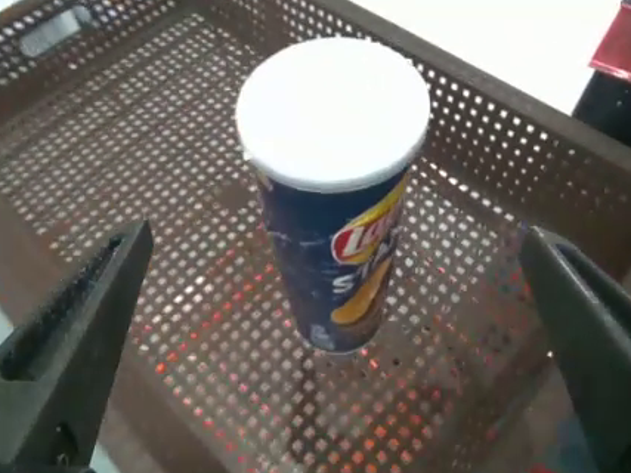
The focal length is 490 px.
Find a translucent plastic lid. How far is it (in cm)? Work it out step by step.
Location: (334, 105)
Endpoints: (237, 115), (429, 115)
Apparent size = 429 - 237 = 192 px
Physical size ~ 7.1 cm
Depth = focal length * physical size / apparent size = 490 * 7.1 / 192 = 18.1 cm
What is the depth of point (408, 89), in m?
0.182
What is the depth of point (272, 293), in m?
0.397
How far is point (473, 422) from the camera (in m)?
0.336
